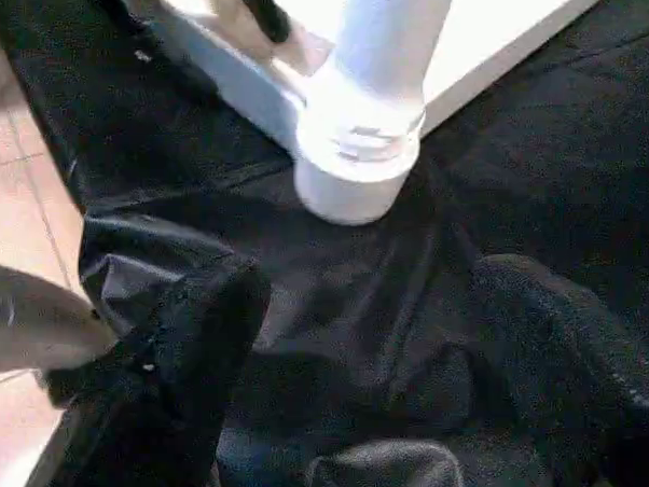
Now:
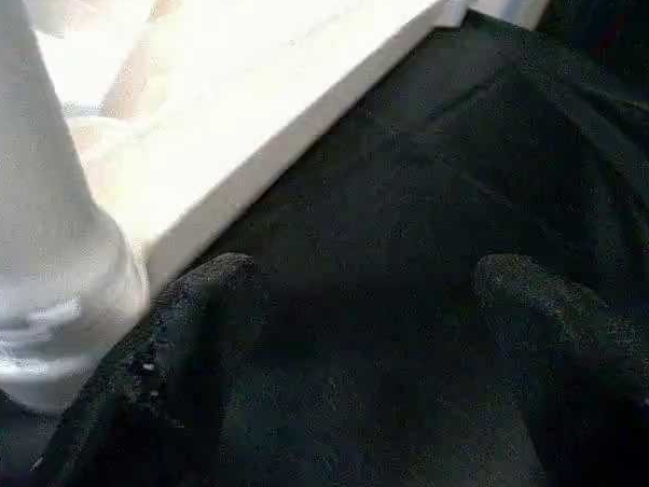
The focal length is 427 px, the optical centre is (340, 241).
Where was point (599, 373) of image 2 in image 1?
on the gripper
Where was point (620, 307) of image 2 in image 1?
out of view
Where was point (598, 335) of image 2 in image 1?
on the gripper
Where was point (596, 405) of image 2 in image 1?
on the gripper
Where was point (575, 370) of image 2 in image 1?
on the gripper
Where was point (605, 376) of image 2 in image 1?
on the gripper
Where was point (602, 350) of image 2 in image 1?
on the gripper
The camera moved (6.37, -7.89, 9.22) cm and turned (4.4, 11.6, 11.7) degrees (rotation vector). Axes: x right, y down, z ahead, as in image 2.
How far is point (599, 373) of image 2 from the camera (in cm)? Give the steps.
Same point in image 1: it moves with the camera, so can't triangulate
Estimated depth ≈ 6.5 cm
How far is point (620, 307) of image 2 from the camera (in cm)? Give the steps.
Same point in image 1: out of view, so can't triangulate
Estimated depth ≈ 23.0 cm
